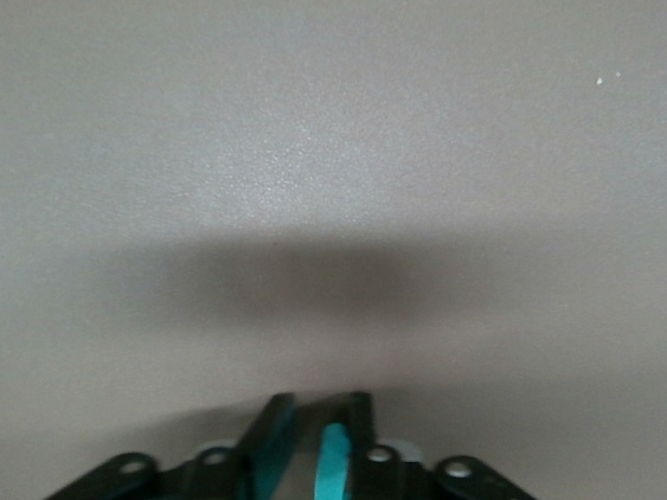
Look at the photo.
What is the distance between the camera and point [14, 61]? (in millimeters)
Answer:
roughly 151 millimeters
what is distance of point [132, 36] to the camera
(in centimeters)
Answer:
roughly 15.2 centimeters
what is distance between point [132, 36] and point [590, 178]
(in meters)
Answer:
roughly 0.163 meters
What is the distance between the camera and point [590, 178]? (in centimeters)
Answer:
roughly 15.8 centimeters
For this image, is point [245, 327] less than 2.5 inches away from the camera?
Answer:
no
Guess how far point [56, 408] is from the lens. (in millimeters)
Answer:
roughly 158 millimeters
